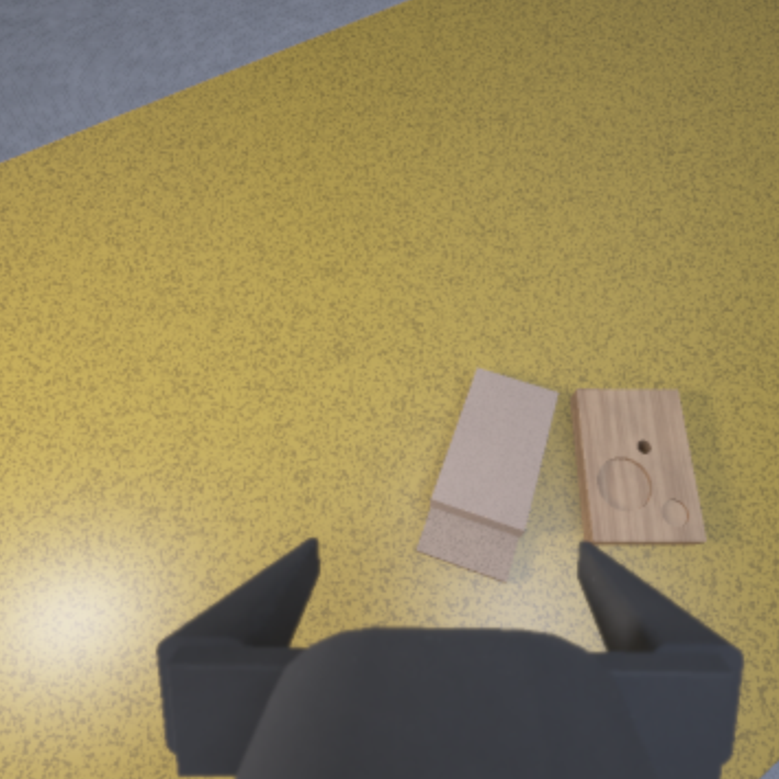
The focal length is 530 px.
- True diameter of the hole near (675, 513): 2.2 cm
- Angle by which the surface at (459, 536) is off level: 0 degrees
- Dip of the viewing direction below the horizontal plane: 67 degrees
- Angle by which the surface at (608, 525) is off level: 0 degrees
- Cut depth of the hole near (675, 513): 0.4 cm
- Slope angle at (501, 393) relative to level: 9 degrees
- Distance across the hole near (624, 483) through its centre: 4.6 cm
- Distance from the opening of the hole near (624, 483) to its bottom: 0.6 cm
